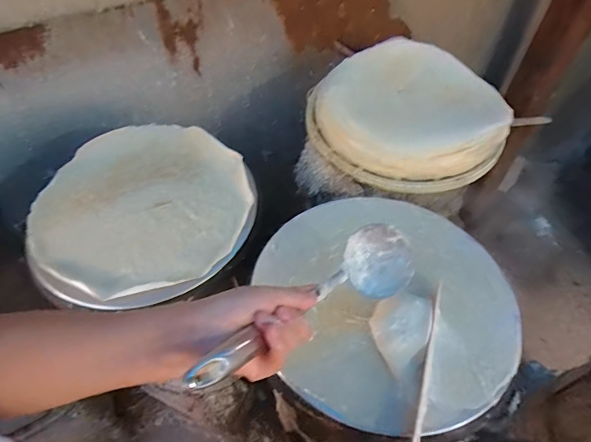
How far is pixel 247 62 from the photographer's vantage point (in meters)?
1.034

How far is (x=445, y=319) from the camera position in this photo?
1.782 ft

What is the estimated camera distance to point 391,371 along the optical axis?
0.494 meters

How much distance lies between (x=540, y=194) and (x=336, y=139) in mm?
1423

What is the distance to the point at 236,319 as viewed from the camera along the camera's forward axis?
0.321 metres

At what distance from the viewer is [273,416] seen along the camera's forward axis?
1.242 m

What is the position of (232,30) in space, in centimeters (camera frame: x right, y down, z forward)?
(-15.7, -47.2, 97.3)

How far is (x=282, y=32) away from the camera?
1001 mm

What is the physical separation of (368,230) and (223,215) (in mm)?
266

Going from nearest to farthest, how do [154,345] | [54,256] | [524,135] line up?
1. [154,345]
2. [54,256]
3. [524,135]

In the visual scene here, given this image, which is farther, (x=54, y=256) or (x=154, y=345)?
(x=54, y=256)

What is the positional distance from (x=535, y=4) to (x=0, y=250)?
1555mm

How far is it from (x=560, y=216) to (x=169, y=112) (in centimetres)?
165.3

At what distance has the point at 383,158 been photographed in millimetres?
738

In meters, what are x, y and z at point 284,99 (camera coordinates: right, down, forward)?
(-0.031, -0.351, 1.132)

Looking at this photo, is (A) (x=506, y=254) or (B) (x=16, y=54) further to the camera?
(A) (x=506, y=254)

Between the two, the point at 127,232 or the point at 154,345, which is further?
the point at 127,232

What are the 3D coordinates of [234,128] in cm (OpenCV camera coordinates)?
(-17.7, -27.0, 114.9)

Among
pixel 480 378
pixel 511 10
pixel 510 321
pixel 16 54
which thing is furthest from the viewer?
pixel 511 10

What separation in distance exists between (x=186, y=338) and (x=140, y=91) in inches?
34.27

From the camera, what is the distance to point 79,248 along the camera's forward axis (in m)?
0.628

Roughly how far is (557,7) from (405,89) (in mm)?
669

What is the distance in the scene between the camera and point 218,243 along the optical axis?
0.631 metres
